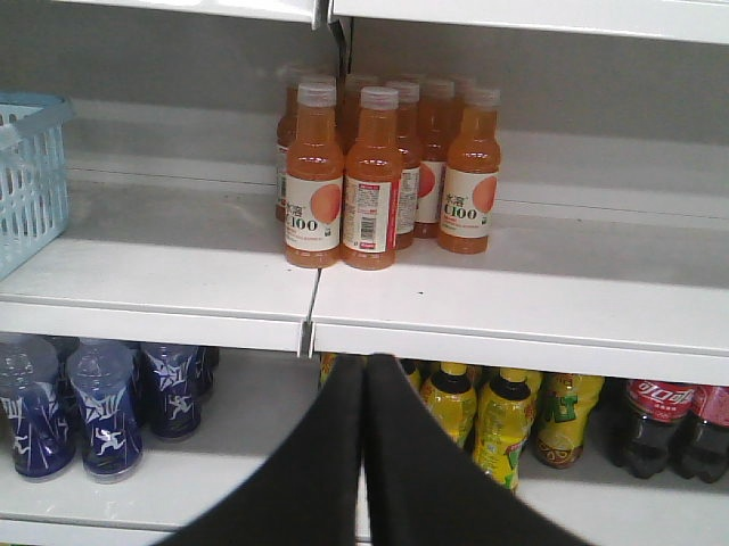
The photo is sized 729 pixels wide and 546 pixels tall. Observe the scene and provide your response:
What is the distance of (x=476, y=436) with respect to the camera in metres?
0.69

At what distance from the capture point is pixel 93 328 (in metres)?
0.54

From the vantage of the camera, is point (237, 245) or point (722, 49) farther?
point (722, 49)

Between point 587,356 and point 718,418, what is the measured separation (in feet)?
1.08

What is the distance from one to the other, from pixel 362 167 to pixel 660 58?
0.45 metres

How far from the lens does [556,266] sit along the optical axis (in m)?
0.69

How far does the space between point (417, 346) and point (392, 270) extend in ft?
0.41

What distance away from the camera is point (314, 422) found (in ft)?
0.29

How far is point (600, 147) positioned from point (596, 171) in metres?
0.04

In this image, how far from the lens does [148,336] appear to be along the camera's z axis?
1.775 ft

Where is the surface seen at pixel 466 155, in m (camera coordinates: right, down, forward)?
(0.122, -0.117, 0.657)

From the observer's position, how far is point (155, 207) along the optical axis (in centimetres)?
76.3

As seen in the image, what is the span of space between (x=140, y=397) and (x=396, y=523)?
75.6 cm

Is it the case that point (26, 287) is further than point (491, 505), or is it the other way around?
point (26, 287)

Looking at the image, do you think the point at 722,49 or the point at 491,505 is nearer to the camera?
the point at 491,505

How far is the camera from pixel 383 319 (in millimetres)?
549

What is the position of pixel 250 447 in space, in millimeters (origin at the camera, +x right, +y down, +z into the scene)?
(-154, 266, 783)

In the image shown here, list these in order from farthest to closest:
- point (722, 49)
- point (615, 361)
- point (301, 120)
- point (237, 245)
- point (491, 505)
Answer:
1. point (722, 49)
2. point (237, 245)
3. point (301, 120)
4. point (615, 361)
5. point (491, 505)

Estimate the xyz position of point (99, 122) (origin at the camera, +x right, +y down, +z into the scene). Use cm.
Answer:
(-37.4, -19.1, 81.3)

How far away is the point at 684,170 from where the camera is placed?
80.9 cm

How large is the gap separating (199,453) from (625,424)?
1.890 feet

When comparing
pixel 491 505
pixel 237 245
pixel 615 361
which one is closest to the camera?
pixel 491 505

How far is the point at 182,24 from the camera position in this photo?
756mm
